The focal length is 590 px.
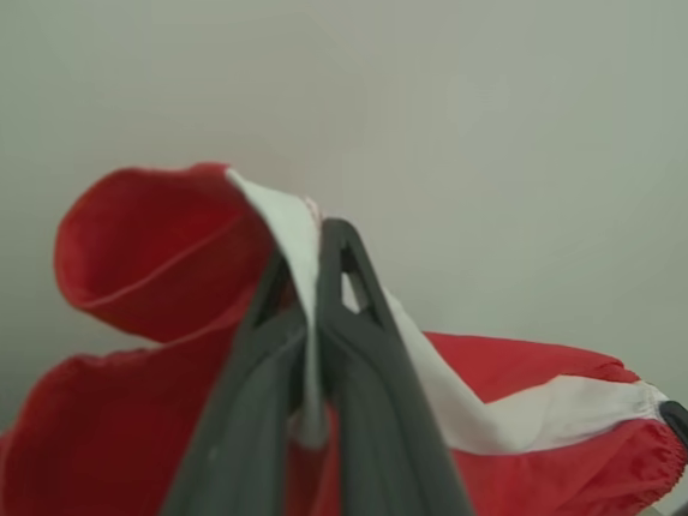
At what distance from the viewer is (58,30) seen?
207 millimetres

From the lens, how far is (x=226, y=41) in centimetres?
24.7

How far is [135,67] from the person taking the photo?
0.233 m

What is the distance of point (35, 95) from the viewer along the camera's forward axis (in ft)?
0.715

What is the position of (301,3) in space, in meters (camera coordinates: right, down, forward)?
(-0.019, -0.116, 0.255)

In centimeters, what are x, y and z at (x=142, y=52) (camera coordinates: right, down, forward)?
(-8.4, -8.5, 23.0)

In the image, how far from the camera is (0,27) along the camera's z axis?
0.196 m

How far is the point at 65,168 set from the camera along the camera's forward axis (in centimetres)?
24.4

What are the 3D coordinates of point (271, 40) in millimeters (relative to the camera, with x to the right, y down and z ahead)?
(-33, -100, 259)

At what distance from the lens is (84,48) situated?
0.217 meters

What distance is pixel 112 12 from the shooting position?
21.4 centimetres

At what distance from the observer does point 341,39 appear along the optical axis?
0.278 m
